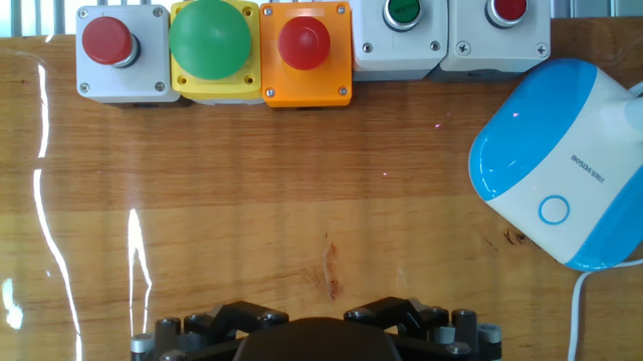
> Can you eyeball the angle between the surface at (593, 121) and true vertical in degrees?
84
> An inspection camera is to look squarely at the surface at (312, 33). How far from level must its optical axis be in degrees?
88
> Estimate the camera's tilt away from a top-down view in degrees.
1
